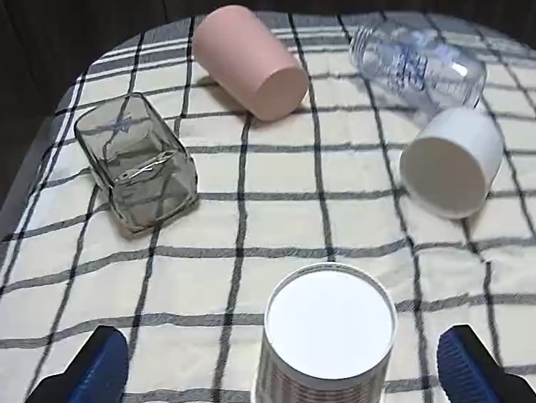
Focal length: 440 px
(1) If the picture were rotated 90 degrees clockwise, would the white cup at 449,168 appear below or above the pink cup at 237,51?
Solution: below
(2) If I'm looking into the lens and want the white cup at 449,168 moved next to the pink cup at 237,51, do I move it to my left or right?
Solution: right
